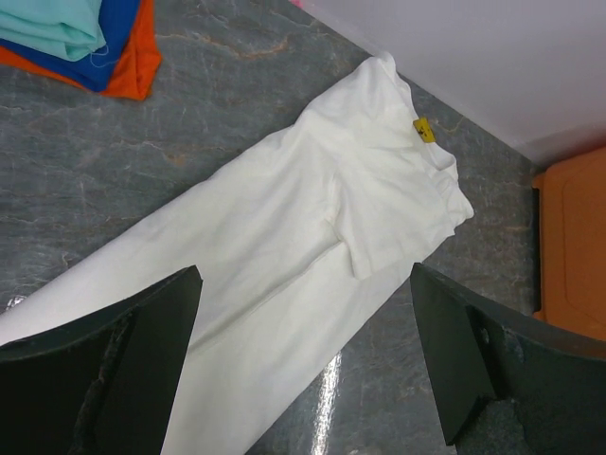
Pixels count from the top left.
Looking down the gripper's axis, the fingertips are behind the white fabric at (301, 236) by 7.4 inches.
